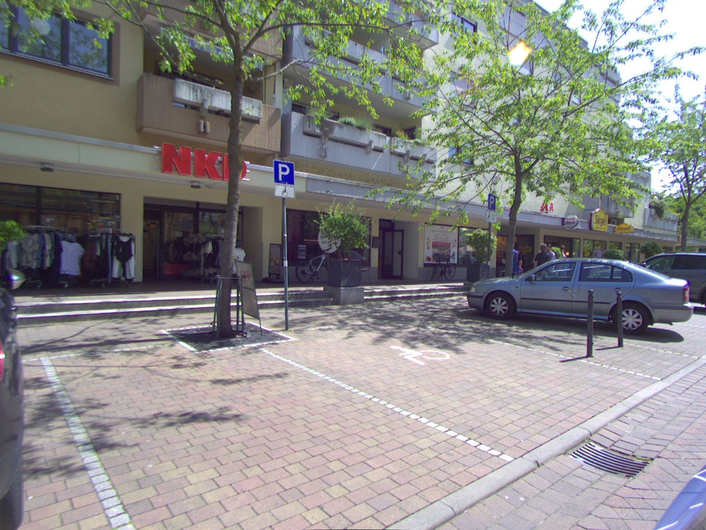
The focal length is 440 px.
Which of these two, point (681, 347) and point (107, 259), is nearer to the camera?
point (681, 347)

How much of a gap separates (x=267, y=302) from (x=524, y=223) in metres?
16.2

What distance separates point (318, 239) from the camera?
15009 millimetres

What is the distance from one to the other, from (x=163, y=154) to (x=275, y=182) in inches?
131

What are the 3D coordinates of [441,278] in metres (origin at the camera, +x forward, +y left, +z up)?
(19.14, -3.89, -0.55)

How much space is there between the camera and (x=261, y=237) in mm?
13898

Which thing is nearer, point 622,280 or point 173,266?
point 622,280

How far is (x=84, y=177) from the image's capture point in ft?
35.0

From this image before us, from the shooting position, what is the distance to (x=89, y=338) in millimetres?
6552

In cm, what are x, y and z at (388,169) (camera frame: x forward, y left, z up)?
(1596, -130, 336)

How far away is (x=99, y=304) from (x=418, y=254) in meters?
12.6

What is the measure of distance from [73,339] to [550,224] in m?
21.6

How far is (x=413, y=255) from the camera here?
18.5 meters

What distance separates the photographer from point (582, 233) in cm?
2777

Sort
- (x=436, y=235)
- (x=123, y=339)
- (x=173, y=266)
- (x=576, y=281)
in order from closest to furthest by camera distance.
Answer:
(x=123, y=339)
(x=576, y=281)
(x=173, y=266)
(x=436, y=235)

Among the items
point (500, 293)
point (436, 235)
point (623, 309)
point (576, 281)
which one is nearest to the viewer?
point (623, 309)

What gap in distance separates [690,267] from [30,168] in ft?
57.2

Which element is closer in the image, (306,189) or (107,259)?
(107,259)

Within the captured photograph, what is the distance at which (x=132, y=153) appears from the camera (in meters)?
9.45

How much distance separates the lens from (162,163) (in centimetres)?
959

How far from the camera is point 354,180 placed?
1597 cm

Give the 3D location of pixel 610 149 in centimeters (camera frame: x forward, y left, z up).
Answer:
(1016, -601, 260)

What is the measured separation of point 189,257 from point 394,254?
910 cm
